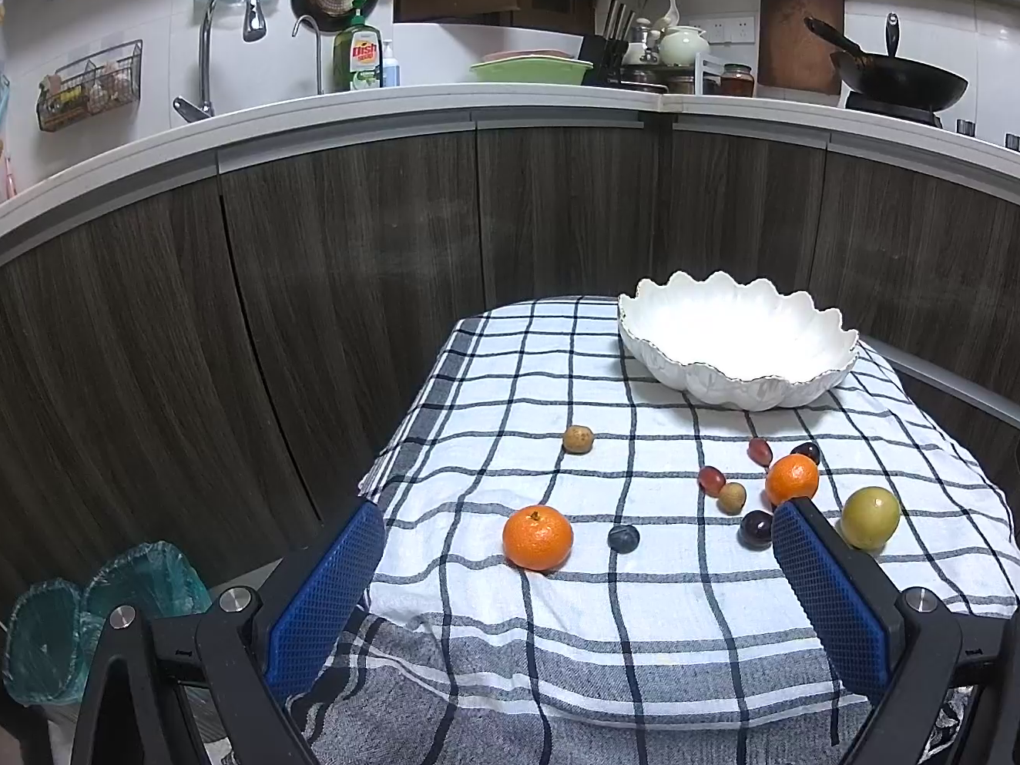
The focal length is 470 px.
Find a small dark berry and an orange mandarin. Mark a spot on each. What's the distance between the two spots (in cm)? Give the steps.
Small dark berry: pixel (622, 538), depth ≈ 31.3 cm
Orange mandarin: pixel (538, 538), depth ≈ 29.2 cm
Difference across the image ≈ 5.8 cm
Depth difference = 31.3 - 29.2 = 2.1 cm
Total distance = √(difference across the image² + depth difference²) = √(5.8² + 2.1²) = 6.2 cm
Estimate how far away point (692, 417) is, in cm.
46.4
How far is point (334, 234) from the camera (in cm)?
59.0
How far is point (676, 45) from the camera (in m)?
1.153
